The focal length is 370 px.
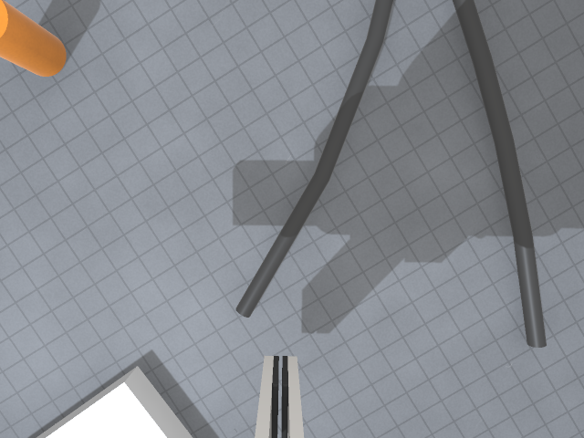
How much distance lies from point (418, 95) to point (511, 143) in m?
0.04

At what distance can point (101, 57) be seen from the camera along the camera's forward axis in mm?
134

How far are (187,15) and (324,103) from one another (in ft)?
0.20

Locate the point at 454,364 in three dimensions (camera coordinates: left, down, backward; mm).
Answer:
(-64, 58, -147)

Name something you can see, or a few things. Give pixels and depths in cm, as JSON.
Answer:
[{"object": "cap", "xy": [10, 36], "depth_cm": 10.6}]

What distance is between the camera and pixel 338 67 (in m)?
0.14

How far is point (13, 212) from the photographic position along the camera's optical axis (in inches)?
5.38

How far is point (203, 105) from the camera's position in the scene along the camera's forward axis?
0.448 ft

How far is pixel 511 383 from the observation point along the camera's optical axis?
148 millimetres

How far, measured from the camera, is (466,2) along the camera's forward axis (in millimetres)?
131

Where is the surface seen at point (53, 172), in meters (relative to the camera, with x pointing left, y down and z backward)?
(0.091, -0.018, -0.136)

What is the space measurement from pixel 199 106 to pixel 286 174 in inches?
1.64

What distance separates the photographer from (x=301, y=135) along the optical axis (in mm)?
139

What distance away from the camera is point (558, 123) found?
142 mm

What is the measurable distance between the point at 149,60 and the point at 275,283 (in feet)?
0.32
